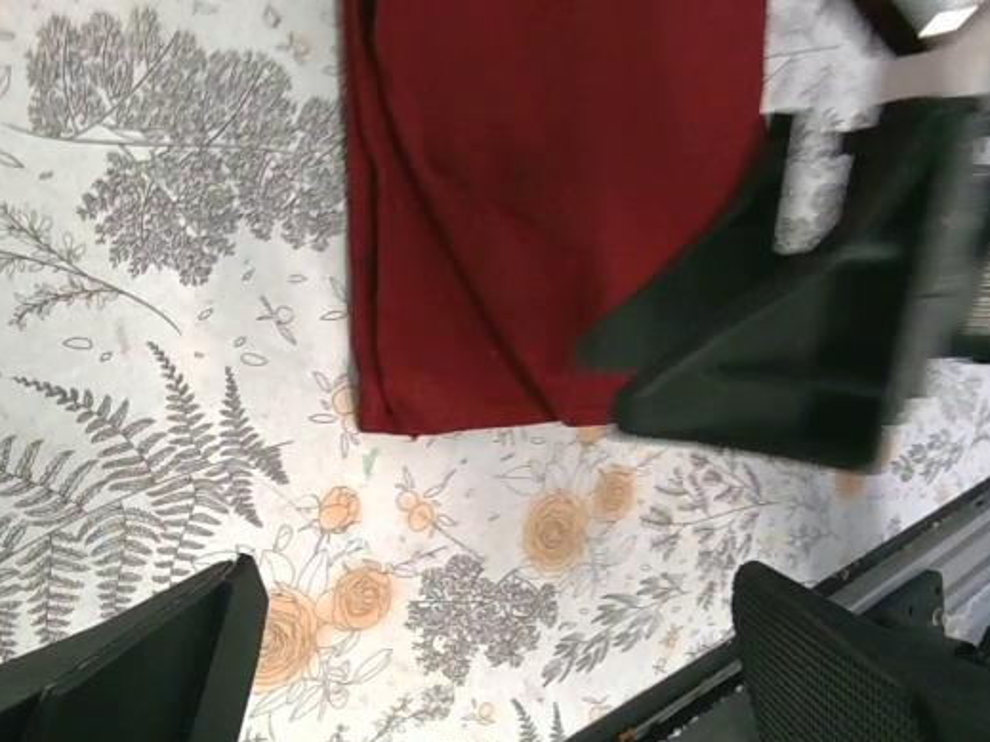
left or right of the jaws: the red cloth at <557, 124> right
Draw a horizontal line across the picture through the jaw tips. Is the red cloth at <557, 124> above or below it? above
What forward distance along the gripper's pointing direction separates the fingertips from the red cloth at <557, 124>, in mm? 281 millimeters
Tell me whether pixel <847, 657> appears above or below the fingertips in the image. below
